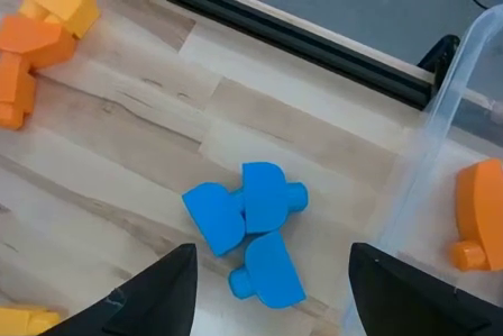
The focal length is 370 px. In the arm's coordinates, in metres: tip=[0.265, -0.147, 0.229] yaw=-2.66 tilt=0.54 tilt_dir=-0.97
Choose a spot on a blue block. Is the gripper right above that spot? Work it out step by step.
Blue block: pixel (267, 279)
Where the gripper would land: (277, 264)
Error right in the image ≈ -0.009 m
Error up in the image ≈ -0.012 m
Image right, in the arm's axes = (cos(yaw), sin(yaw)) = (cos(-2.66), sin(-2.66)) = (-0.886, -0.463)
Image up, in the arm's axes = (-sin(yaw), cos(yaw)) = (0.463, -0.886)
Move = error right × image right + error up × image up = -0.009 × (-0.886, -0.463) + (-0.012) × (0.463, -0.886) = (0.002, 0.015) m
Goal = tip + move = (0.265, -0.147) + (0.002, 0.015) = (0.267, -0.132) m
Distance to move = √(0.002² + 0.015²) = 0.015 m
Lined up (within 0.02 m)? 0.015 < 0.02, so yes
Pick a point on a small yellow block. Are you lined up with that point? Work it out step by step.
Small yellow block: pixel (14, 321)
Where the gripper would land: (277, 264)
Error right in the image ≈ -0.229 m
Error up in the image ≈ -0.051 m
Image right, in the arm's axes = (cos(yaw), sin(yaw)) = (cos(-2.66), sin(-2.66)) = (-0.886, -0.463)
Image up, in the arm's axes = (-sin(yaw), cos(yaw)) = (0.463, -0.886)
Move = error right × image right + error up × image up = -0.229 × (-0.886, -0.463) + (-0.051) × (0.463, -0.886) = (0.179, 0.151) m
Goal = tip + move = (0.265, -0.147) + (0.179, 0.151) = (0.444, 0.004) m
Distance to move = √(0.179² + 0.151²) = 0.234 m
Lined up (within 0.02 m)? 0.234 ≥ 0.02, so no
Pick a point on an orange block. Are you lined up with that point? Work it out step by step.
Orange block: pixel (492, 248)
Where the gripper would land: (277, 264)
Error right in the image ≈ 0.184 m
Error up in the image ≈ 0.013 m
Image right, in the arm's axes = (cos(yaw), sin(yaw)) = (cos(-2.66), sin(-2.66)) = (-0.886, -0.463)
Image up, in the arm's axes = (-sin(yaw), cos(yaw)) = (0.463, -0.886)
Move = error right × image right + error up × image up = 0.184 × (-0.886, -0.463) + 0.013 × (0.463, -0.886) = (-0.157, -0.097) m
Goal = tip + move = (0.265, -0.147) + (-0.157, -0.097) = (0.108, -0.244) m
Distance to move = √((-0.157)² + (-0.097)²) = 0.185 m
Lined up (within 0.02 m)? 0.185 ≥ 0.02, so no
